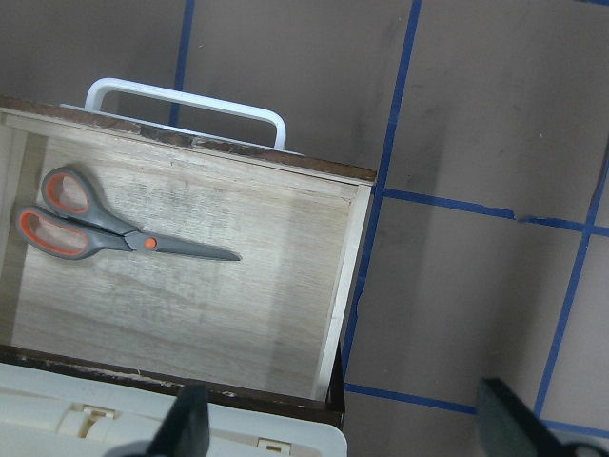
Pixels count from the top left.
Estimate the distance between the camera and the surface at (x=301, y=216). A rough figure will do.
40 centimeters
Give the depth of the surface at (x=138, y=147) relative to the camera. A rough figure will do.
36 centimeters
farther from camera: the surface at (x=359, y=328) or the surface at (x=319, y=394)?
the surface at (x=359, y=328)
The surface at (x=202, y=78) — depth? A rough figure will do.
49 centimeters
